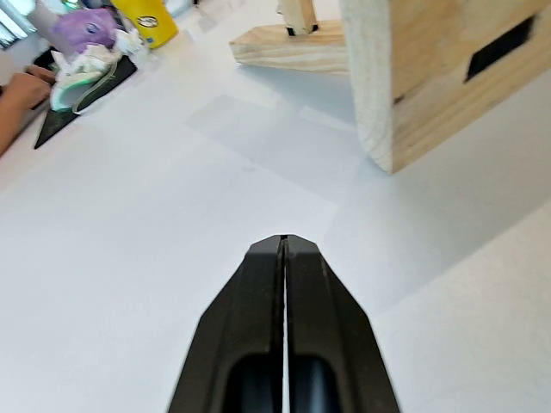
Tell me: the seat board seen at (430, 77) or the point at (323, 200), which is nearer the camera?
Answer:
the seat board seen at (430, 77)
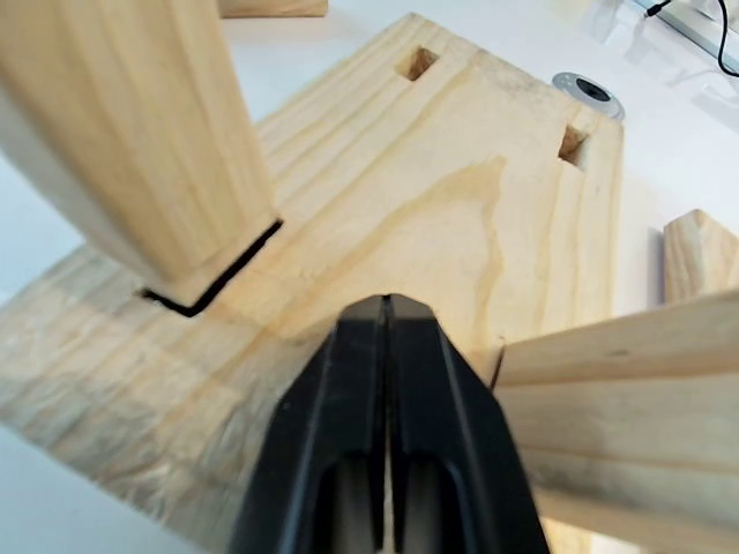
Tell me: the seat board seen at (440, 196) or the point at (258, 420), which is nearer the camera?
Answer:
the point at (258, 420)
